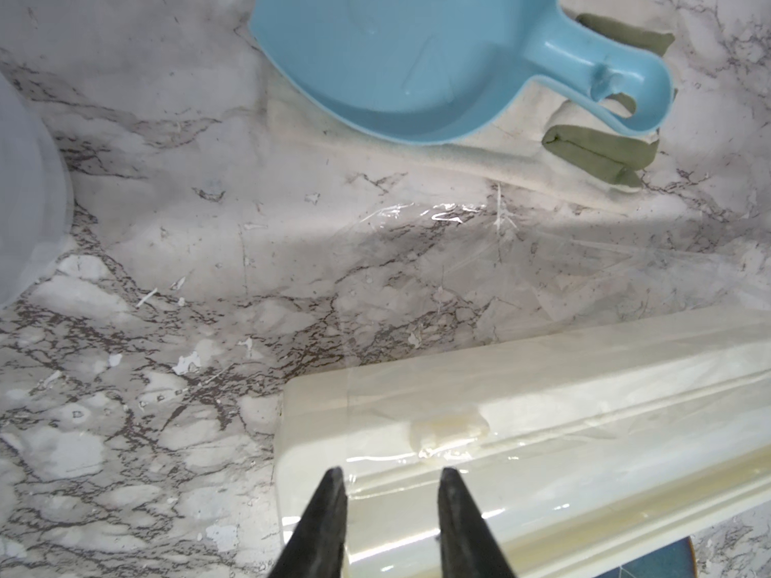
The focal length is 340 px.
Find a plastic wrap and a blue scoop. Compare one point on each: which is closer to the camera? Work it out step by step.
Plastic wrap: at (582, 423), depth ≈ 15.5 cm
Blue scoop: at (414, 54), depth ≈ 17.9 cm
Comparison: 15.5 < 17.9
Closer: plastic wrap
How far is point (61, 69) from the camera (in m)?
0.146
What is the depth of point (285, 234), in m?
0.180
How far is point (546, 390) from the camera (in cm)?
15.0
